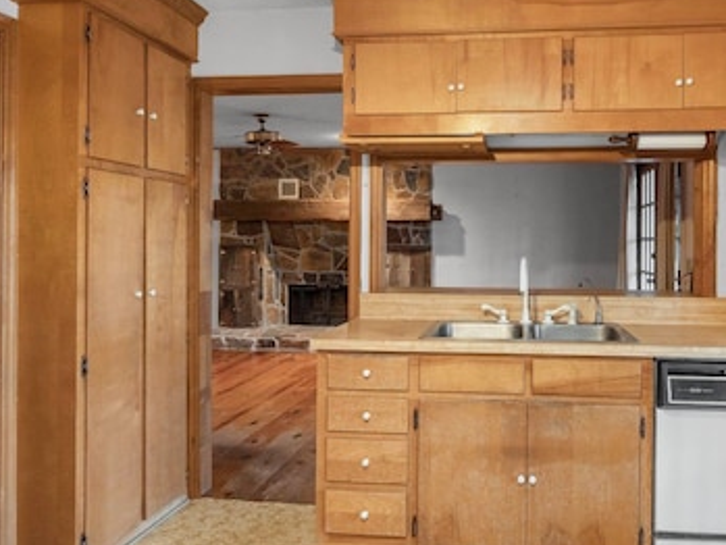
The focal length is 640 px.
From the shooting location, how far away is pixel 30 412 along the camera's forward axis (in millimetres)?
2562

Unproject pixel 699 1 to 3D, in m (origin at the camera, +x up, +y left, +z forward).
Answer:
(1.05, -1.30, 2.27)

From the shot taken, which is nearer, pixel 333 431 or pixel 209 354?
pixel 333 431

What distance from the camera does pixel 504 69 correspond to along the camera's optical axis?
2504 mm

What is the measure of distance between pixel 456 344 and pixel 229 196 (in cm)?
614

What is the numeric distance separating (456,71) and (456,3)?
0.90ft

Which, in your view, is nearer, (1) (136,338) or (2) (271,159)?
(1) (136,338)

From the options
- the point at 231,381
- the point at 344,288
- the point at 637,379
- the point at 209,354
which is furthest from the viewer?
the point at 344,288

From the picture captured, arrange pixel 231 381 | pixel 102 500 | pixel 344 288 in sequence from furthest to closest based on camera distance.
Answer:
1. pixel 344 288
2. pixel 231 381
3. pixel 102 500

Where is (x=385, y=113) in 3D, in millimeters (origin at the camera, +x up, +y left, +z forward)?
(662, -107, 2654)

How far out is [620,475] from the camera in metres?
2.17

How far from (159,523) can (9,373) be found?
96 cm

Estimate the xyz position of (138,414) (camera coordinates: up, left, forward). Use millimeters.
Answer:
(-586, 904, 2887)

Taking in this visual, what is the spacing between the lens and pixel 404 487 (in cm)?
237

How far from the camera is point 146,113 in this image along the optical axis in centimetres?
289

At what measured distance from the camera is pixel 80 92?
8.11 feet

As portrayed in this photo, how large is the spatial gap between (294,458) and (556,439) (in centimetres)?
203

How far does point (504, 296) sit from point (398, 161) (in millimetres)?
817

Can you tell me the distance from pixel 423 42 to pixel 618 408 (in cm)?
162

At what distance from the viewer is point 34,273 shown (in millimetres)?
2544

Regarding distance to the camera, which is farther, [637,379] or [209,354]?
[209,354]

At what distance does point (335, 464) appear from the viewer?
96.0 inches

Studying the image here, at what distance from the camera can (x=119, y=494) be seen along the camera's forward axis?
2775mm
